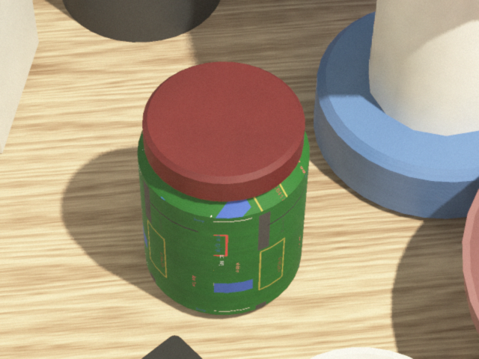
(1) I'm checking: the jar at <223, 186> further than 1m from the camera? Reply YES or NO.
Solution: NO
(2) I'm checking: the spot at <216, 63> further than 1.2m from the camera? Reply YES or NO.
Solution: NO
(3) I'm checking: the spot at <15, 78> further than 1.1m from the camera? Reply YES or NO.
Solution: NO
